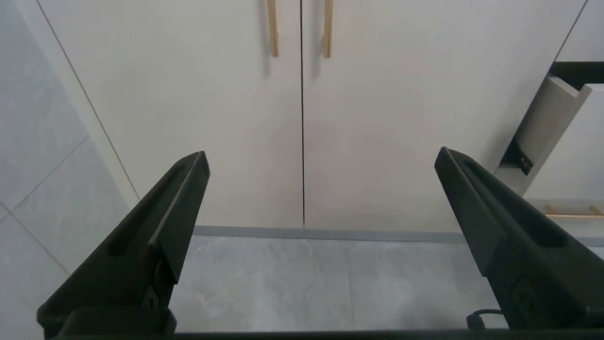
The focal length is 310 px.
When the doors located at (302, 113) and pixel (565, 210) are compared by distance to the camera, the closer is the doors located at (302, 113).
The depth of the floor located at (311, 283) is 78.2 cm.
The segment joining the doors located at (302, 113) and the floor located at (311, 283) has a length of 44.5 cm.
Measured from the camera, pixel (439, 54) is 48.3 cm away.
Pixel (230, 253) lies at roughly 85.4 cm from the camera.
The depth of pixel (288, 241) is 88.5 cm.
